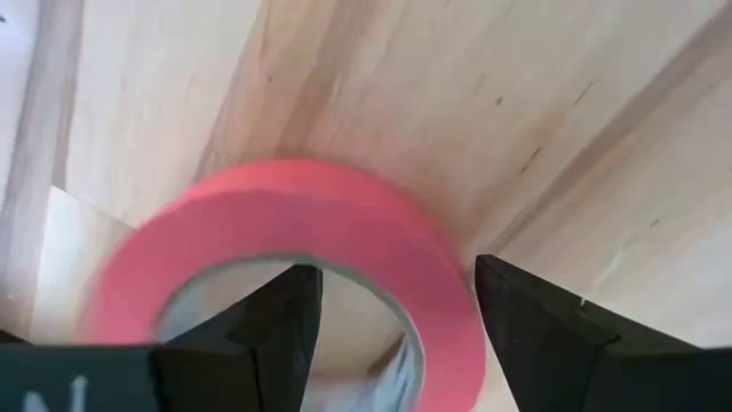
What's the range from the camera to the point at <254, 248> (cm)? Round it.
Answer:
10 cm
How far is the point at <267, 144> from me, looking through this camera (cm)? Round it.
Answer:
12 cm
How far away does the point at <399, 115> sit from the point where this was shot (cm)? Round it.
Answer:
11 cm
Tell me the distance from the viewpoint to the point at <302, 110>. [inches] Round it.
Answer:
4 in
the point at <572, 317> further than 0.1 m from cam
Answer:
no
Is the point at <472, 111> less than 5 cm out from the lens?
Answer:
no
